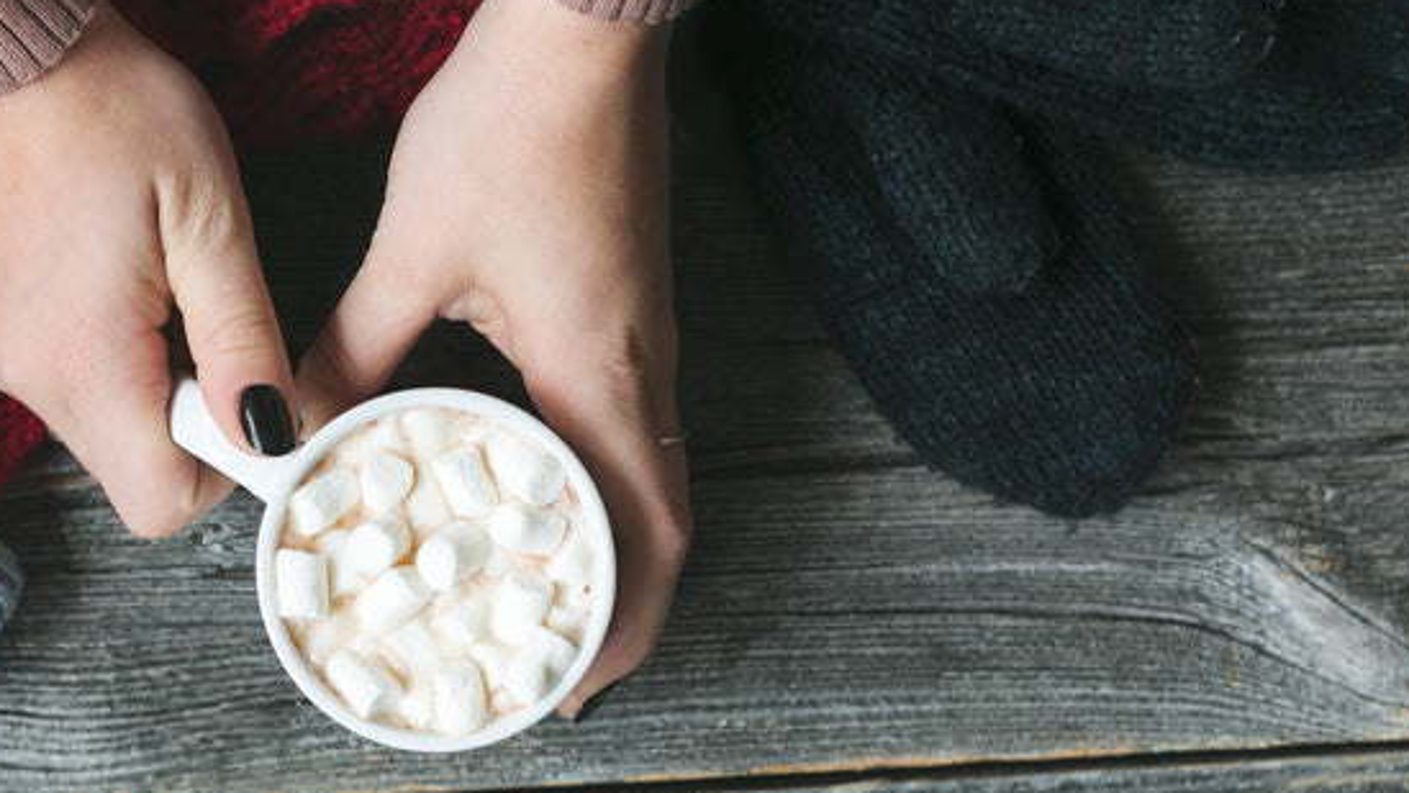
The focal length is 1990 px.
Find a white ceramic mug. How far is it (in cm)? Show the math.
Location: (293, 476)
Opposite edges: (170, 414), (591, 655)
Span in the image = √((591 - 170)² + (655 - 414)²) = 485 px
Real span ≈ 12.0 cm
Distance = focal length × real span / span in the image = 1990 × 12.0 / 485 = 49.2 cm
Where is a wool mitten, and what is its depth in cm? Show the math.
Location: (963, 288)
Opposite edges: (732, 21), (1143, 478)
Span in the image = √((1143 - 732)² + (478 - 21)²) = 615 px
Real span ≈ 18.9 cm
Distance = focal length × real span / span in the image = 1990 × 18.9 / 615 = 61.2 cm
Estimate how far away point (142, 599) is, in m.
0.609
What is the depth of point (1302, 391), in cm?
62.8
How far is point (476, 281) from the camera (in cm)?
52.8
